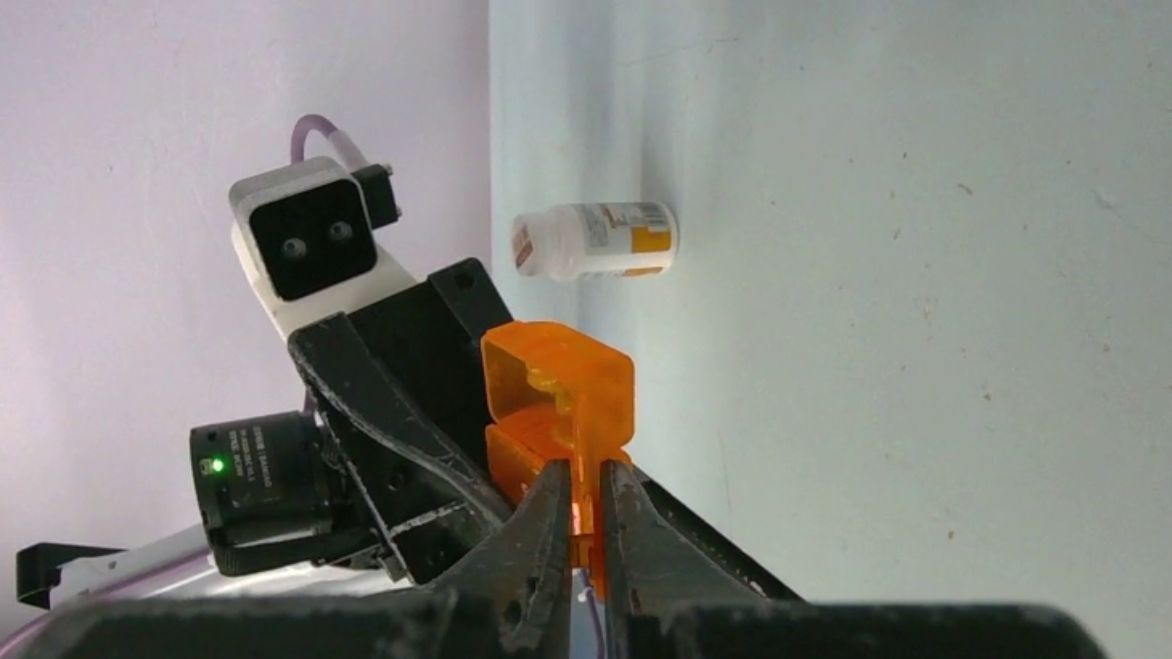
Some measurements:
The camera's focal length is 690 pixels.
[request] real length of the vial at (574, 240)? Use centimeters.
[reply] 11.1 centimeters
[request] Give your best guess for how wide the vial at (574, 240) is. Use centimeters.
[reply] 4.7 centimeters
